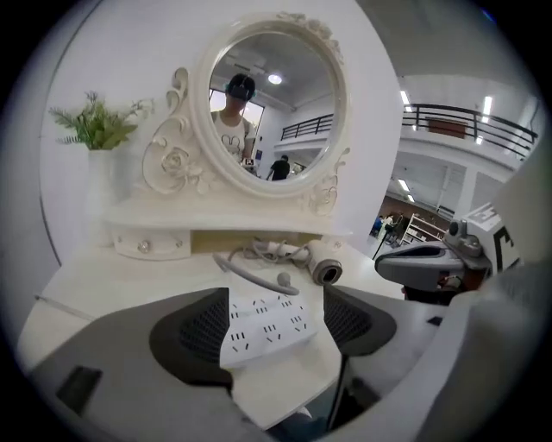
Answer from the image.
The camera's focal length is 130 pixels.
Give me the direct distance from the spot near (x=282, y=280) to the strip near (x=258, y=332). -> approximately 14 centimetres
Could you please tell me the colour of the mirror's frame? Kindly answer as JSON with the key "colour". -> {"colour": "white"}
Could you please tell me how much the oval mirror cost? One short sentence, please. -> I'm sorry, but I can't tell the mirror's price from a photo.
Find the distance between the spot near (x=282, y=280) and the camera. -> approximately 27 centimetres
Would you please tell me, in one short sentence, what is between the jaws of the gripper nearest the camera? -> A white power strip with several sockets is between the gripper's jaws.
